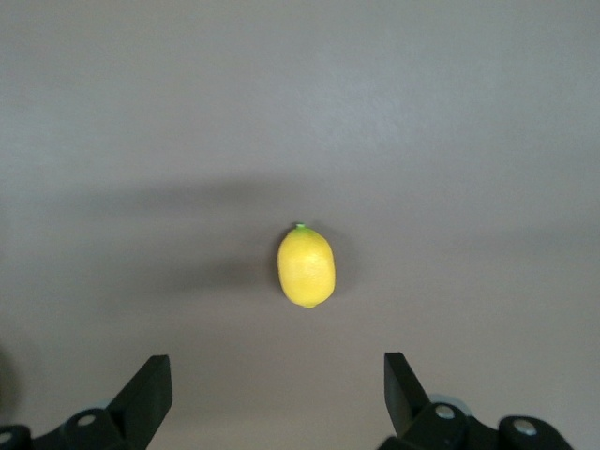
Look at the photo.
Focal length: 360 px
The camera is separated from pixel (402, 207) by 41.2 cm.
The camera's distance to pixel (286, 62) comes out to 37.6 cm.
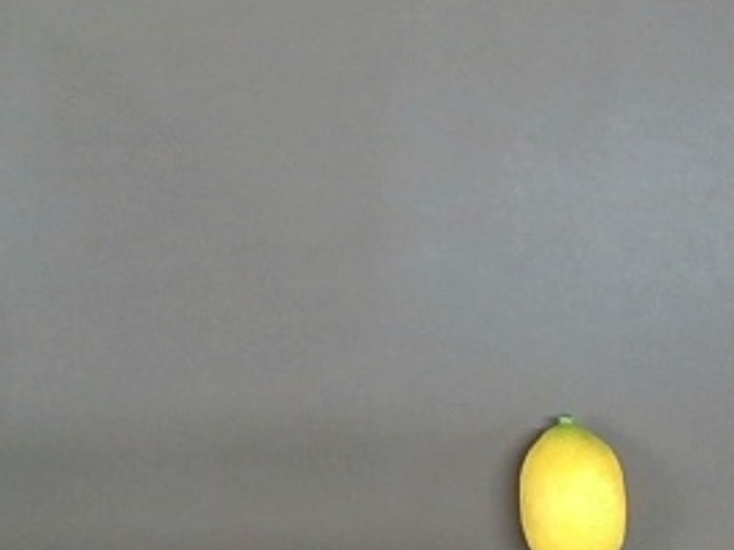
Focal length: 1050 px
The camera is separated from pixel (20, 323) by 66.7 cm.
The camera's distance to pixel (342, 483) comes out to 64.1 cm.
